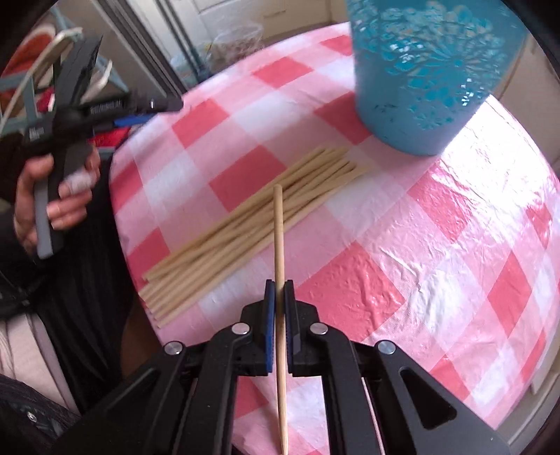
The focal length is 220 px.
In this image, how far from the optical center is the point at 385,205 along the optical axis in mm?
144

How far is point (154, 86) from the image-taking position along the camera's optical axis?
1.349 ft

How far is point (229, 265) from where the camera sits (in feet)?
0.489

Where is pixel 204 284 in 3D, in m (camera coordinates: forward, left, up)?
(0.147, 0.055, -0.036)

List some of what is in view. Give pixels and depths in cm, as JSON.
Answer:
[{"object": "teal holder", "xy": [420, 77], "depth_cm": 8.2}]

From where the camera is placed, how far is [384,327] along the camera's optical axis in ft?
0.395

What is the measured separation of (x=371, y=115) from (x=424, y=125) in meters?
0.046

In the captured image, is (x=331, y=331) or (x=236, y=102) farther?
(x=236, y=102)

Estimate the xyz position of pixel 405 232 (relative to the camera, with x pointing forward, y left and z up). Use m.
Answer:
(0.136, -0.089, 0.001)

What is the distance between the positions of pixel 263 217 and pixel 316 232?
40mm

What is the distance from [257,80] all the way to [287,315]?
0.809ft

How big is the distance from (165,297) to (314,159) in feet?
0.534

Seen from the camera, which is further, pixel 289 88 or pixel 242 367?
pixel 289 88

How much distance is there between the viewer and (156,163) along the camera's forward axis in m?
0.191

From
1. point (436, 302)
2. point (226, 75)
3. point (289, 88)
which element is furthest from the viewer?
point (226, 75)

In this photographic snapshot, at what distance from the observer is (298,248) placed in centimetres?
14.6

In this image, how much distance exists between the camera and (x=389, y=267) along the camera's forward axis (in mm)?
131

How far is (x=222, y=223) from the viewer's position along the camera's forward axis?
0.158 meters
